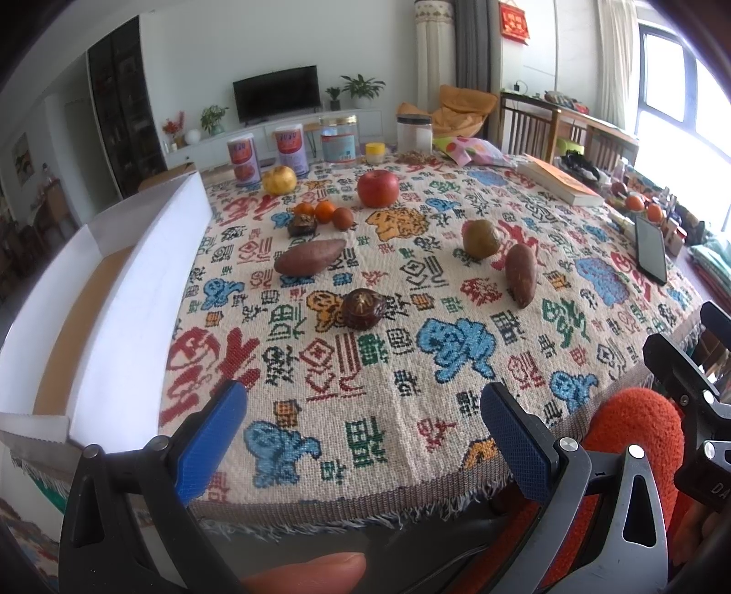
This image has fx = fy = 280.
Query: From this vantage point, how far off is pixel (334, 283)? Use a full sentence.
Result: Pixel (334, 283) sits 12.1 in from the camera.
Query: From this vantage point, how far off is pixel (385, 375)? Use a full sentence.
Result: Pixel (385, 375) sits 8.7 in from the camera.
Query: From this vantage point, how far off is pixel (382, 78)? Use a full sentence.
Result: Pixel (382, 78) sits 86.9 in from the camera.
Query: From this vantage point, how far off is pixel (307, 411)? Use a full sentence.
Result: Pixel (307, 411) sits 8.0 in from the camera.
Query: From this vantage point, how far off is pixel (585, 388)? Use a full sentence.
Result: Pixel (585, 388) sits 7.4 in from the camera.
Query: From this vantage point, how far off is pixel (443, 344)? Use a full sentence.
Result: Pixel (443, 344) sits 9.4 in from the camera.
